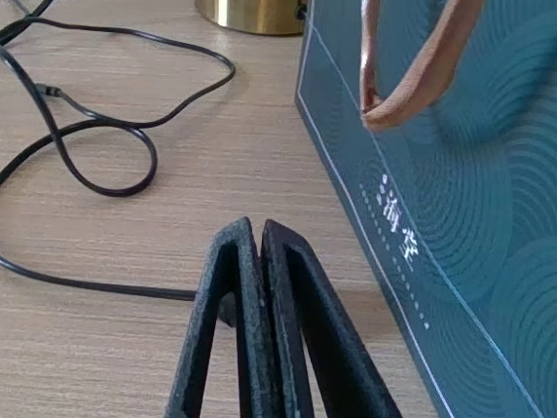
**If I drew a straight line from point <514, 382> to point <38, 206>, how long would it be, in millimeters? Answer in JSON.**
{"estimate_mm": 230}

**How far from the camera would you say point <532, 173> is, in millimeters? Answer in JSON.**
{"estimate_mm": 170}

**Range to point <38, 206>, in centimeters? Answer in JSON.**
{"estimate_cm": 30.6}

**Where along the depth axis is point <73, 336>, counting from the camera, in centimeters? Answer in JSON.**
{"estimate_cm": 24.8}

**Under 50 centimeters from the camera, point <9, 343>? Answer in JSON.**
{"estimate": true}

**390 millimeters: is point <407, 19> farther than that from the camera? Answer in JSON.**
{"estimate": false}

